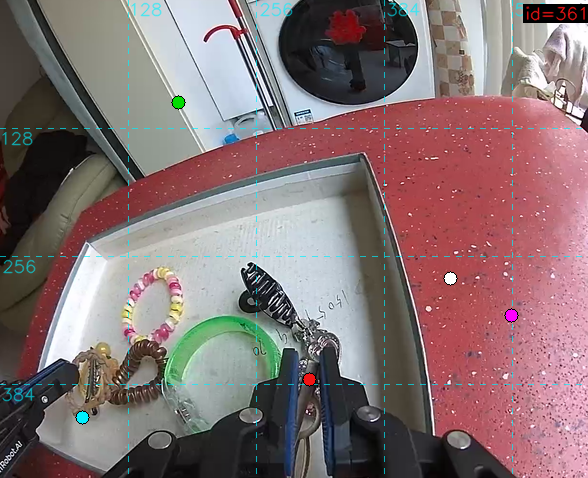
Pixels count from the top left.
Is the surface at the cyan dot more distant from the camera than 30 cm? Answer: no
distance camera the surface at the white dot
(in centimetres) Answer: 16.0 cm
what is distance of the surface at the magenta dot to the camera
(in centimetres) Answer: 13.1 cm
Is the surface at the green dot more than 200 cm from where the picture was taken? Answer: no
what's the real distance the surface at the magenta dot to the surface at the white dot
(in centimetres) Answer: 4.5 cm
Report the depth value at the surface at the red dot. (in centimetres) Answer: 11.5 cm
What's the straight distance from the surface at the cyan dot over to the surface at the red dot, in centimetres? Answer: 20.3 cm
